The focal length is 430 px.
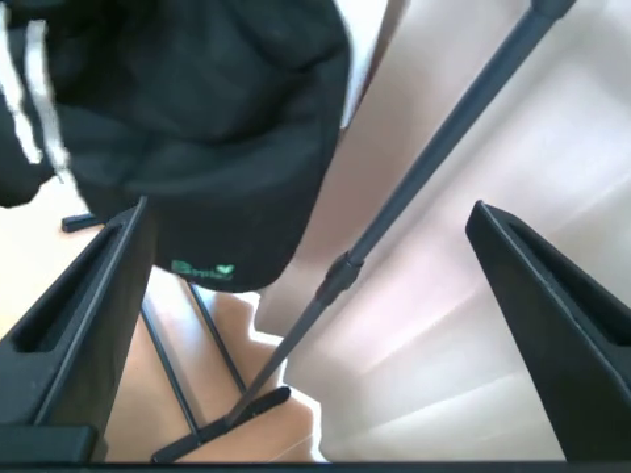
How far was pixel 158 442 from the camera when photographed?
3.417 feet

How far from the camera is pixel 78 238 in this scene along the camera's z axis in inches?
48.72

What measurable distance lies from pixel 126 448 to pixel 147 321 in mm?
334

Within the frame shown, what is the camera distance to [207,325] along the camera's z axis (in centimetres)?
125.6

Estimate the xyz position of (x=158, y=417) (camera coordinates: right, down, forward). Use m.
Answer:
(-0.411, 0.474, 1.072)

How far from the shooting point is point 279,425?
1.18 metres

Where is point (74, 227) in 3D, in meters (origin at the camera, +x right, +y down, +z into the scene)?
(-0.745, -0.027, 1.245)

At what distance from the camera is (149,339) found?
117.1 cm

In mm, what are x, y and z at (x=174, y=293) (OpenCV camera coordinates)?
(-434, 175, 1268)

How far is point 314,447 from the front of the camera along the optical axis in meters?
1.18

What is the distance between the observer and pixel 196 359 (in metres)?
1.19

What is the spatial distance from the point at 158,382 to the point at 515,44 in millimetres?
1136

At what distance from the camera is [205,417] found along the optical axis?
1.12 metres

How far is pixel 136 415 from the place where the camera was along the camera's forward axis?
1.05 meters
